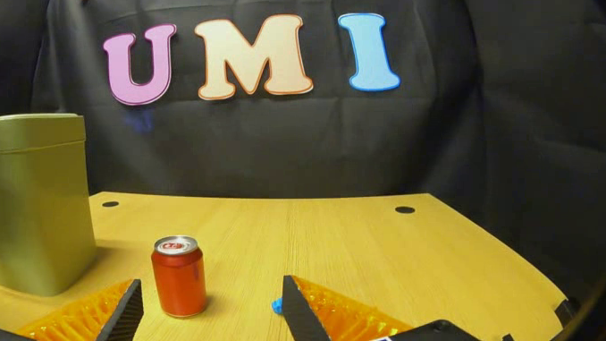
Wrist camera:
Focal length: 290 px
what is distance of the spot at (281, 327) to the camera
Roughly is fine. About 273 mm.
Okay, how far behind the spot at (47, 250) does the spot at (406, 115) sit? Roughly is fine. About 612 mm.
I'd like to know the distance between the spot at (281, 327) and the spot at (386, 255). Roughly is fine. About 249 mm.
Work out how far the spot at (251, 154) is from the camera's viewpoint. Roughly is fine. About 851 mm.
